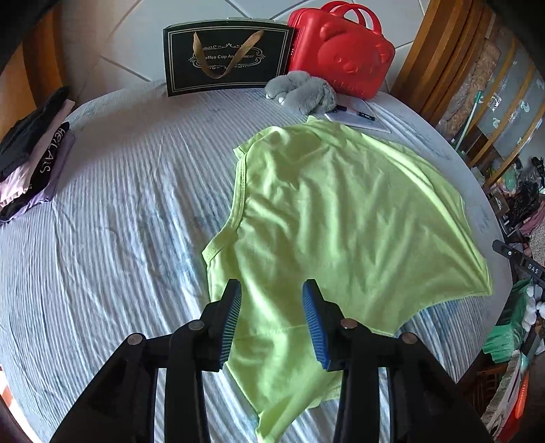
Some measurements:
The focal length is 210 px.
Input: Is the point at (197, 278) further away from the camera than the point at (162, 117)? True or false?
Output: false
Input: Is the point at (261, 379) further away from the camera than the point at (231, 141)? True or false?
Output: false
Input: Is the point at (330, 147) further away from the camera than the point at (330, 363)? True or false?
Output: true
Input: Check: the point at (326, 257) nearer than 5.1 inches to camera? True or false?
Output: false
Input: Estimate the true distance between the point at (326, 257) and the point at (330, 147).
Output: 8.2 inches
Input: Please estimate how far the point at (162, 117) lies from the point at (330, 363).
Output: 17.7 inches
